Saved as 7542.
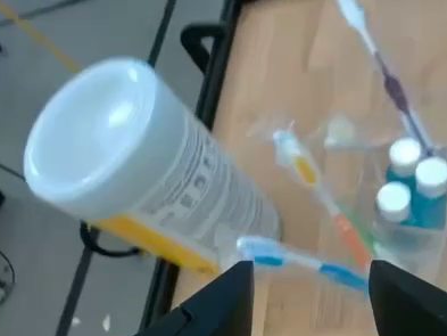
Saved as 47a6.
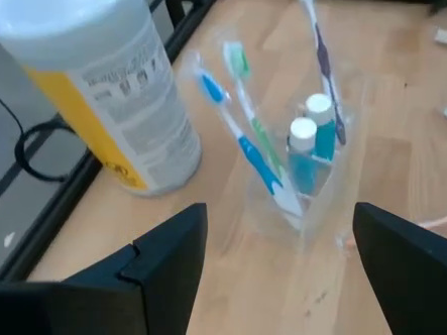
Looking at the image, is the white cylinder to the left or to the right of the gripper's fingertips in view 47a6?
Left
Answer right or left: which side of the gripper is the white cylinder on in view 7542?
Left
